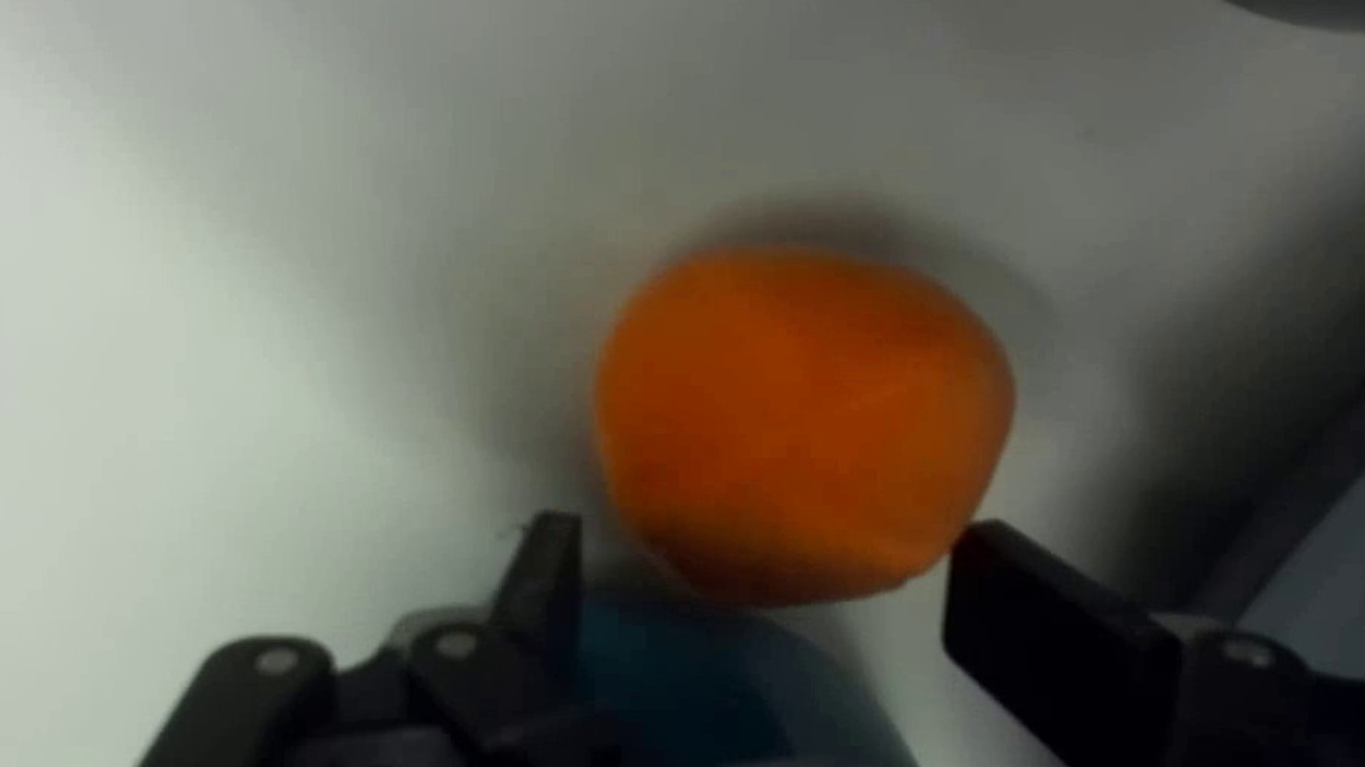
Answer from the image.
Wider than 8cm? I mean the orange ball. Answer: no
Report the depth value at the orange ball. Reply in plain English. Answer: Roughly 14.8cm from the viewpoint.
